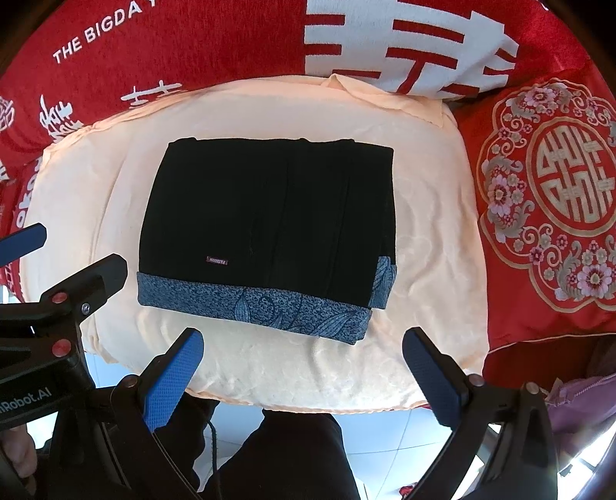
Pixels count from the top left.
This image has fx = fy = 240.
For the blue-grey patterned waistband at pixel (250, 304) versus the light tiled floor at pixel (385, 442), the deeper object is the light tiled floor.
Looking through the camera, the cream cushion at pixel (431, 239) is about 24.5 cm away.
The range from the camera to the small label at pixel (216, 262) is 21.1 cm.
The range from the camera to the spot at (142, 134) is 29.9 cm.
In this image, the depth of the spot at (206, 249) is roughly 21.2 cm.
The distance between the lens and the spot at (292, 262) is 21.0 cm.
